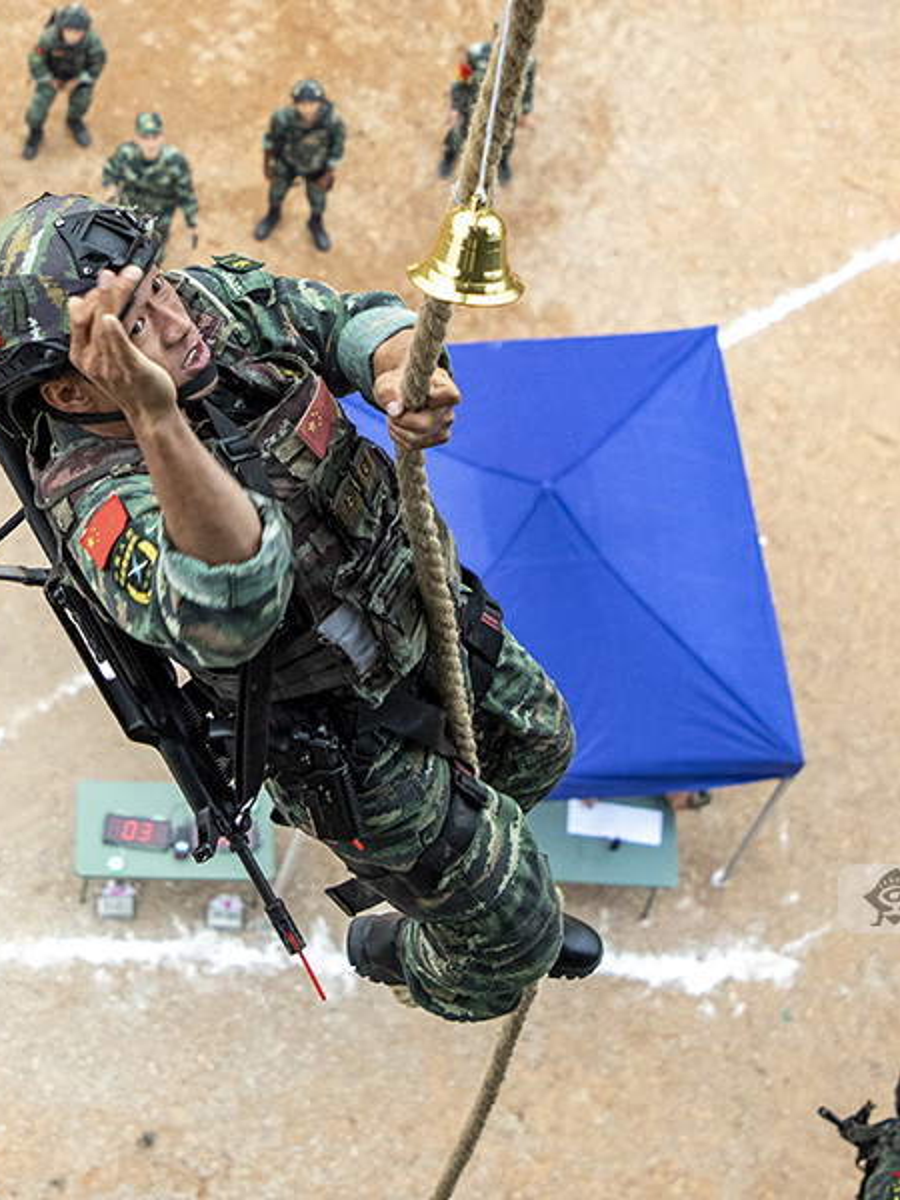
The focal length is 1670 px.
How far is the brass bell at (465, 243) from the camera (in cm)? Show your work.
Opposite edges: (408, 277), (520, 278)
Actual size ≈ 22.6 cm
Size in pixels = √((520 - 408)² + (278 - 277)²) = 112 px
Depth = focal length × actual size / size in pixels = 1670 × 22.6 / 112 = 337.0 cm
